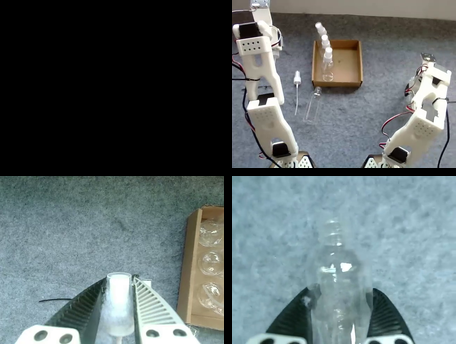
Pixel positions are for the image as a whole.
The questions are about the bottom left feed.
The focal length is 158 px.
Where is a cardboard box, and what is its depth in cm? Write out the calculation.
Pixel: (191, 263)
Edge pixels: (200, 208), (200, 326)
Size in pixels = 326 - 208 = 118 px
Physical size: about 15.3 cm
Distance = focal length * physical size / size in pixels = 158 * 15.3 / 118 = 20.5 cm
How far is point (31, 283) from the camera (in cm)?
26.8
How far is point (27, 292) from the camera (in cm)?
26.9
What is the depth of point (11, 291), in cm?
27.1
